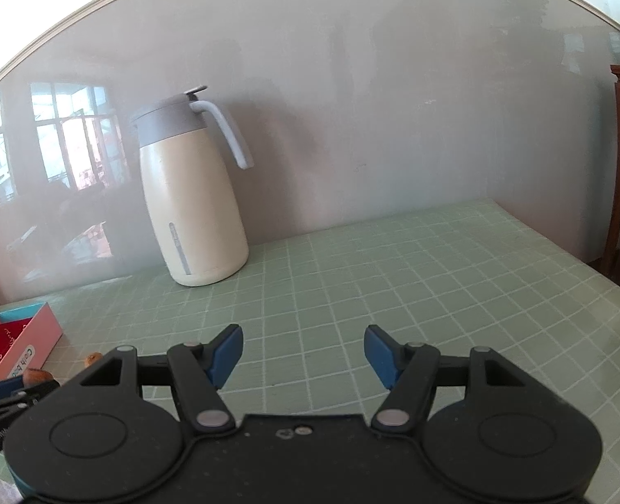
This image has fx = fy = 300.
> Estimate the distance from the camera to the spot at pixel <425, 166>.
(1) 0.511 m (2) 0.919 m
1
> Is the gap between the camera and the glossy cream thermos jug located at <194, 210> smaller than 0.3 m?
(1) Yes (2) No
2
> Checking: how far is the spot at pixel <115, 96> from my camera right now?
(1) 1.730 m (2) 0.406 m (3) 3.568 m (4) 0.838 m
2
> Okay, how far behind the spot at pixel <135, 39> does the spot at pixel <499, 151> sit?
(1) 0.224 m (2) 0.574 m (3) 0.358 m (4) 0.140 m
4
